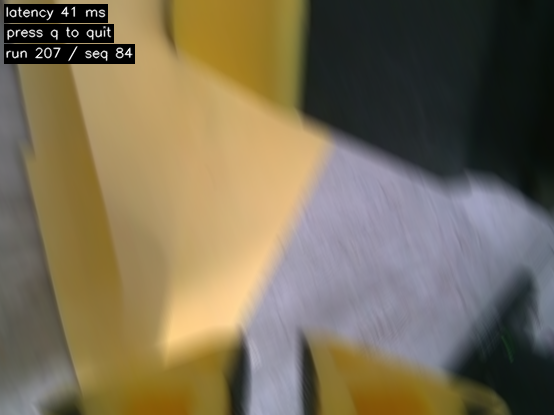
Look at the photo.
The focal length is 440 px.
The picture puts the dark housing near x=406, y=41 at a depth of 3 in.
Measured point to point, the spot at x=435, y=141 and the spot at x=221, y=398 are 2 in apart.
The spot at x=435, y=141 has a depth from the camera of 3 in.
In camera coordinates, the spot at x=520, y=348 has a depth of 12 in.
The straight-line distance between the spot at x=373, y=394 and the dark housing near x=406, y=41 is 2 in.
